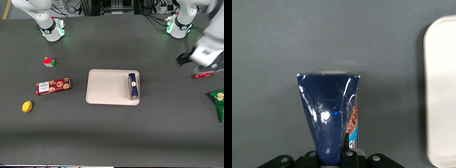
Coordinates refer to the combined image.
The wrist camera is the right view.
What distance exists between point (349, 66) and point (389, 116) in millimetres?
99

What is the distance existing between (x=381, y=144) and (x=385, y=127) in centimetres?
3.0

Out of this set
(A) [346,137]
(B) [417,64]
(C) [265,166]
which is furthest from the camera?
(B) [417,64]

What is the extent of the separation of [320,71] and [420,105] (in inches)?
6.36

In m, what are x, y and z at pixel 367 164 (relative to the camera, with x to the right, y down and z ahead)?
(0.016, 0.055, 0.108)

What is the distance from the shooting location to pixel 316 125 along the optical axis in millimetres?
111

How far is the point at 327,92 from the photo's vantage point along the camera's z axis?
11.3 cm

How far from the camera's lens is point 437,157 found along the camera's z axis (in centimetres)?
26.2

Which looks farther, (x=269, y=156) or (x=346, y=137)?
(x=269, y=156)

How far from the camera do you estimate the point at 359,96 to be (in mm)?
240

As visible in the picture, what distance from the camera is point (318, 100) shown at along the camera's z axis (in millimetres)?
112

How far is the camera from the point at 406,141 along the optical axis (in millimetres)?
256

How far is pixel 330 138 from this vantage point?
4.32 inches

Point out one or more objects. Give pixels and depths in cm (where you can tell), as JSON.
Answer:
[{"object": "cookie box", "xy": [331, 110], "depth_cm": 11.1}, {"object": "tray", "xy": [454, 94]}]

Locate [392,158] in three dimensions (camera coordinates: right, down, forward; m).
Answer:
(0.079, 0.122, 0.259)

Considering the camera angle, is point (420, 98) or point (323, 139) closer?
point (323, 139)

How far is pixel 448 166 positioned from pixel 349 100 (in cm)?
25.3

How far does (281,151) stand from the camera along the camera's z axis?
23.9 cm
